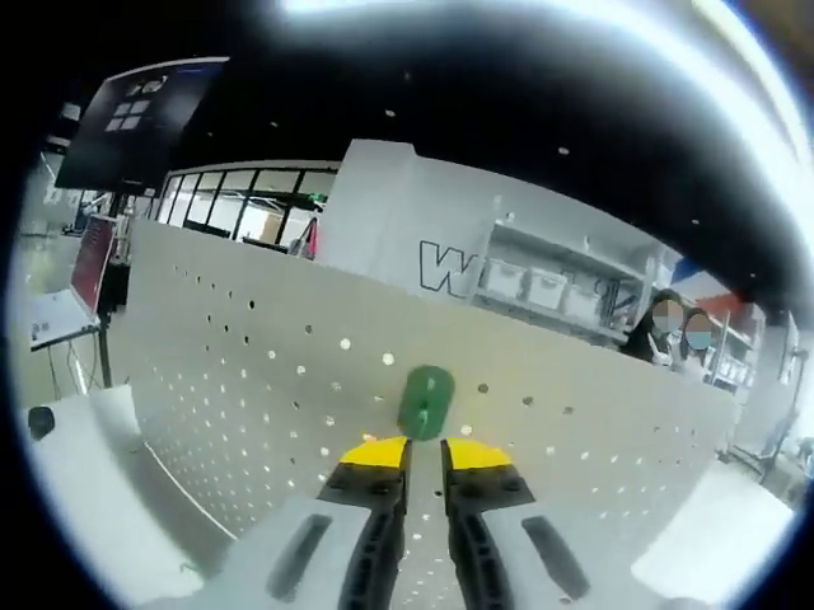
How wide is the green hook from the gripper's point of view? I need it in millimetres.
25 millimeters

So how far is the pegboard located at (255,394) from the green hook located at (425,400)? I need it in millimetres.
123 millimeters

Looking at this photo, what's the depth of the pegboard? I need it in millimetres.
158 millimeters

